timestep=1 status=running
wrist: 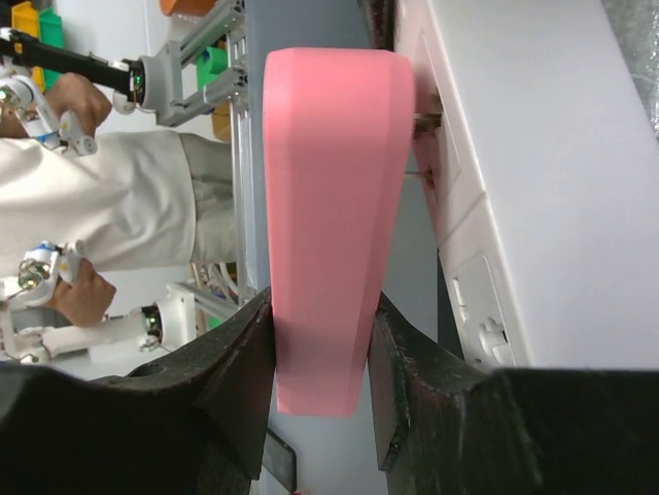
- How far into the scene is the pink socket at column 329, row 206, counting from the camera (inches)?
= 3.5
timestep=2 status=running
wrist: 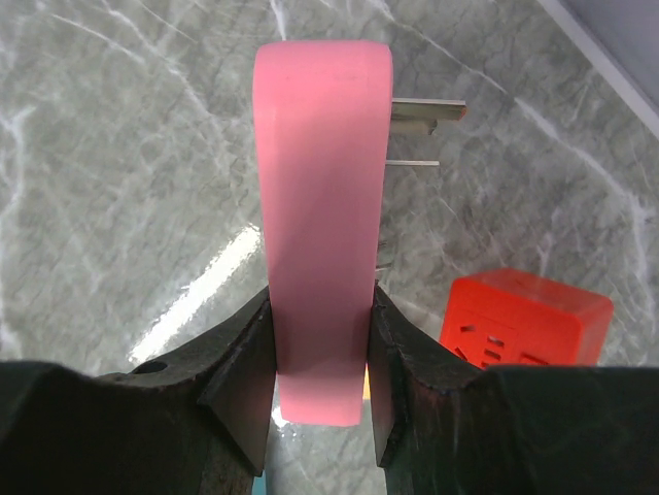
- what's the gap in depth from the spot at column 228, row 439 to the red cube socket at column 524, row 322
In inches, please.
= 3.6
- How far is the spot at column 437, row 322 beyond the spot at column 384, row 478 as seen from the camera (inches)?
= 6.3
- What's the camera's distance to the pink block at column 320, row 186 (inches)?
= 3.6
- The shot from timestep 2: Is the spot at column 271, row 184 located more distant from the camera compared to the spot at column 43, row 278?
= No
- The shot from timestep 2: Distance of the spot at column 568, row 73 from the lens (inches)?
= 8.5
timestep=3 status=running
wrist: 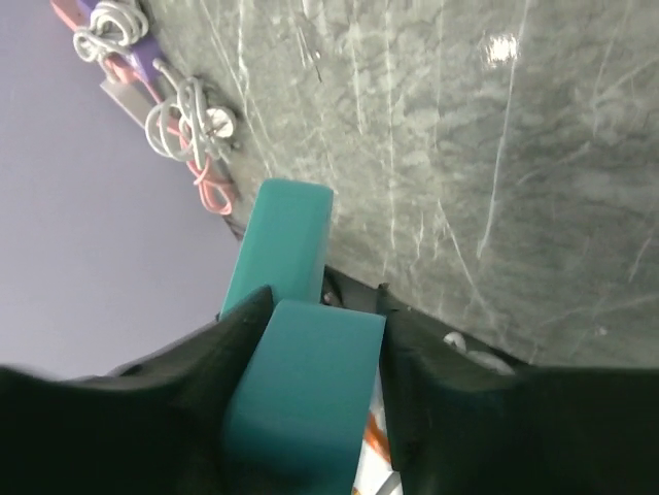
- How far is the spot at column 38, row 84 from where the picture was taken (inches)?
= 24.7
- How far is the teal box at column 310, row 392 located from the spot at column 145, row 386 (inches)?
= 1.6
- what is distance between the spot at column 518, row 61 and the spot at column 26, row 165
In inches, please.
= 29.4
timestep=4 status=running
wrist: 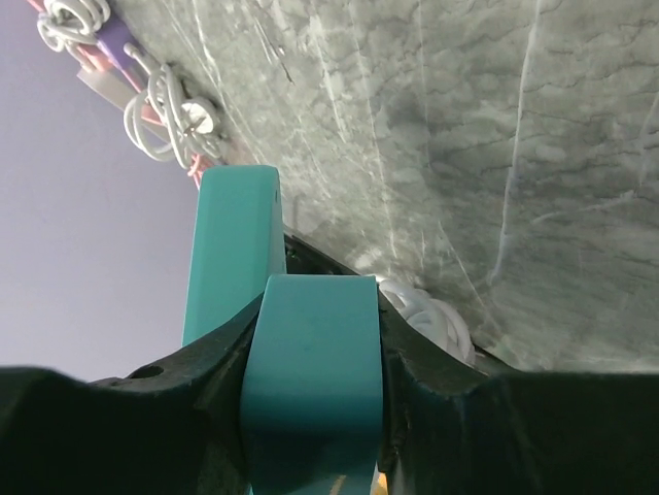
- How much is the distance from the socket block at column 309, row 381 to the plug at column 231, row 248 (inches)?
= 3.5
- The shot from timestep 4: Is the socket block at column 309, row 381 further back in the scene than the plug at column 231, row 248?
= No
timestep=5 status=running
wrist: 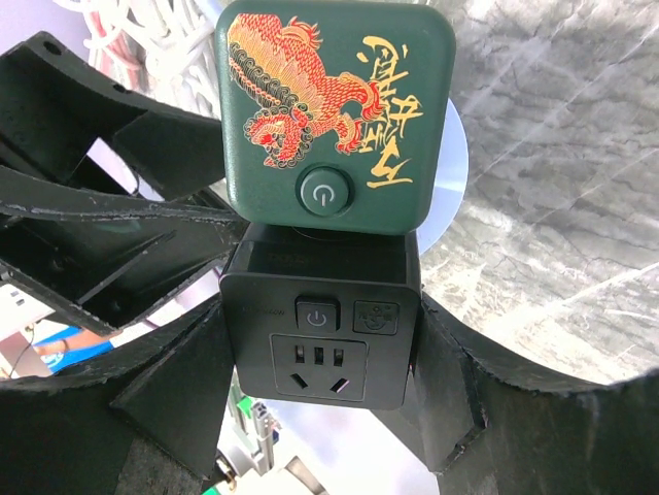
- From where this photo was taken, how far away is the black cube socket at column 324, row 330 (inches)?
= 4.8
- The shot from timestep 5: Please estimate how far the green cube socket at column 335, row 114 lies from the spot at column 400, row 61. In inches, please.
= 0.7
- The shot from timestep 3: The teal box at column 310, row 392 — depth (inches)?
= 3.5
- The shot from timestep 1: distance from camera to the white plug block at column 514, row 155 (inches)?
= 2.8
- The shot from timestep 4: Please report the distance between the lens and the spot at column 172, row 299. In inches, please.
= 31.9
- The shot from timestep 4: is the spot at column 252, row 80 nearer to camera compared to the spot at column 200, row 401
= No
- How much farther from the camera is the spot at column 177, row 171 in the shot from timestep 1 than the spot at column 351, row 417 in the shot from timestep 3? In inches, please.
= 33.6
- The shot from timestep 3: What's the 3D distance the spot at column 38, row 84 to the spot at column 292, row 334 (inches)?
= 29.5
